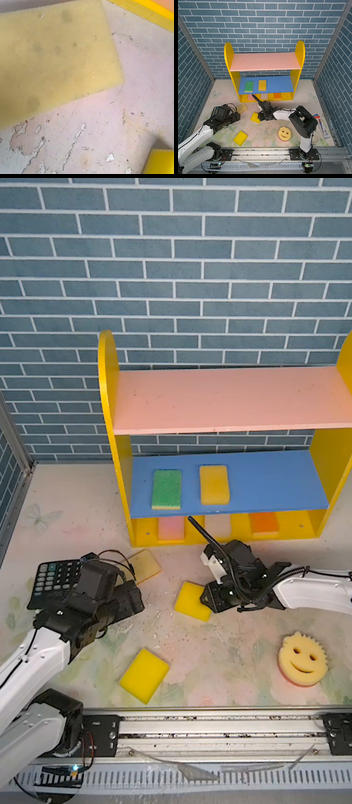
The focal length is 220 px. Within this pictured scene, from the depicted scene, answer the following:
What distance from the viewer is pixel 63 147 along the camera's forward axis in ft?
0.59

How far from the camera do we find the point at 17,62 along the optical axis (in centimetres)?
14.8

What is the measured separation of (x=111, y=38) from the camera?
0.20 meters

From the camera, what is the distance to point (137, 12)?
0.25m

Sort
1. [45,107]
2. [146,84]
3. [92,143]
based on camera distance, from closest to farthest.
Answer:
[45,107] → [92,143] → [146,84]

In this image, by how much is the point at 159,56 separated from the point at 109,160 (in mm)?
117

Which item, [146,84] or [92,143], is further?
[146,84]

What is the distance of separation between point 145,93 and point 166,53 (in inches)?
2.07

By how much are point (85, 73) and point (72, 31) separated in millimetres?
32

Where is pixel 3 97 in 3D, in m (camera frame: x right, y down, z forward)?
(-0.055, 0.007, 0.139)

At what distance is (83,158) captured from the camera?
189 millimetres

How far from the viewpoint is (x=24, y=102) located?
0.15 m

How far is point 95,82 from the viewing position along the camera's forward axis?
182mm

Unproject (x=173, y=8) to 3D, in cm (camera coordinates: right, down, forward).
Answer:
(7.7, -6.7, 25.3)

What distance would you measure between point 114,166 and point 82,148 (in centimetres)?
3.7

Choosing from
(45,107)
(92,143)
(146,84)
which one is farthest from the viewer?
(146,84)

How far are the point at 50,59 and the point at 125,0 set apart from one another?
10.5 cm

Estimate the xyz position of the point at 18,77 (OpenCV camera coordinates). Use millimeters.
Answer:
(-47, -6, 147)

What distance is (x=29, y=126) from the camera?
167 millimetres

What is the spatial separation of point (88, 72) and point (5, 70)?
0.07 metres

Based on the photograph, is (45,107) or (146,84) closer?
(45,107)

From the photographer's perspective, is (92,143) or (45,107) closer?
(45,107)

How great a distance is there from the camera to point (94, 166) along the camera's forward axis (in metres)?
0.19
